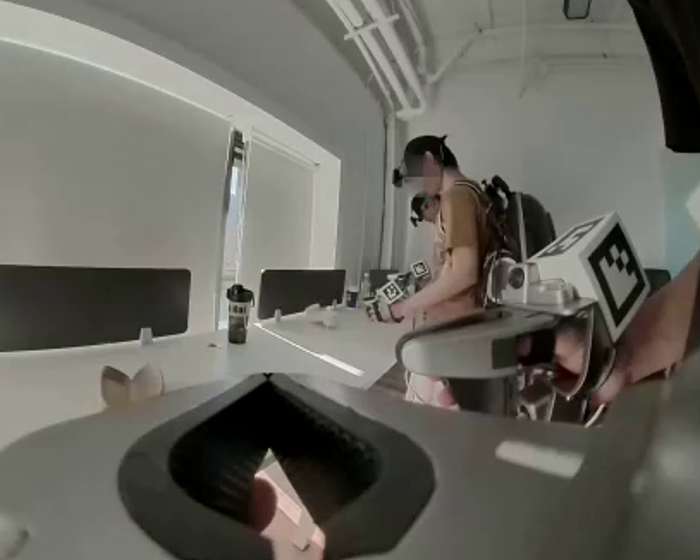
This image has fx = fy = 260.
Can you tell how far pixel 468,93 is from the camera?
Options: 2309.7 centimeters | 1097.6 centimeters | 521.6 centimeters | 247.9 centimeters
247.9 centimeters

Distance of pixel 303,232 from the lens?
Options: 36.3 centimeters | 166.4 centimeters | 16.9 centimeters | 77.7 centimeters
166.4 centimeters

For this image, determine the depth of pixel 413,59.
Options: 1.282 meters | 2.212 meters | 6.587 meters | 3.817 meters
2.212 meters

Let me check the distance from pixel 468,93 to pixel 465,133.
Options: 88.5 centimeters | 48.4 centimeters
48.4 centimeters

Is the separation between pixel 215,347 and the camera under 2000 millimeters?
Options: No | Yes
Yes

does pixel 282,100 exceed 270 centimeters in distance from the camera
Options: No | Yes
No

